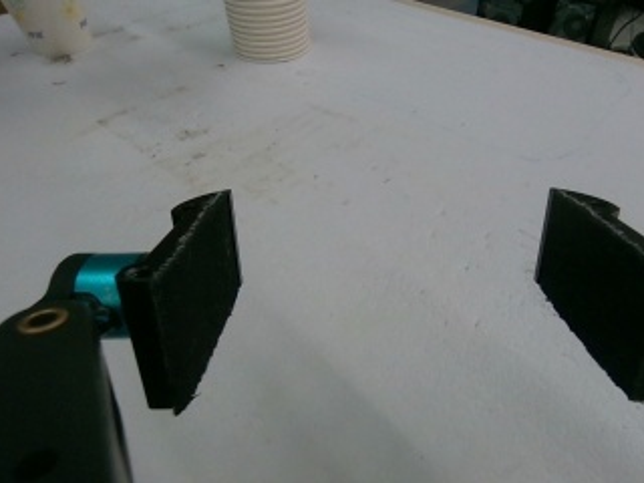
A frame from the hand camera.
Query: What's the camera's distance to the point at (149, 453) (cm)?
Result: 16.2 cm or so.
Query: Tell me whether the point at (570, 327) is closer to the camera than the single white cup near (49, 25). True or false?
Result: true
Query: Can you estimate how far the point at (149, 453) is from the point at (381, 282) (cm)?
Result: Around 11.8 cm.
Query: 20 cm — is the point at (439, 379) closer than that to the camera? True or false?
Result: true
